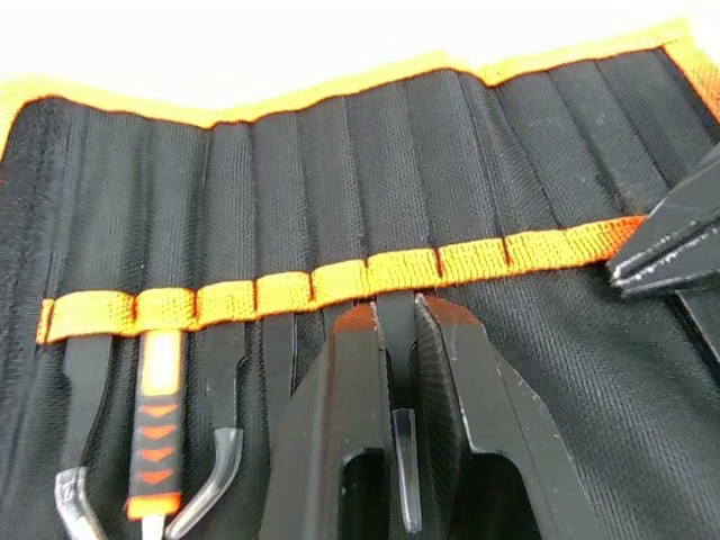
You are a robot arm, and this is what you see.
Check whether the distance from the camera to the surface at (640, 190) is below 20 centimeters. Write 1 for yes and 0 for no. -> 1
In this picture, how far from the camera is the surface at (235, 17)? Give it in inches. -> Around 7.0 inches.
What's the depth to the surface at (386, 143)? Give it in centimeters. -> Around 12.3 centimeters.
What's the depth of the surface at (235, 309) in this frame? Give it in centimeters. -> Around 10.8 centimeters.
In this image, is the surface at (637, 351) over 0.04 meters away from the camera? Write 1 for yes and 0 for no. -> 1
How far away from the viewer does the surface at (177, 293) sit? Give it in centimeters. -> Around 10.9 centimeters.
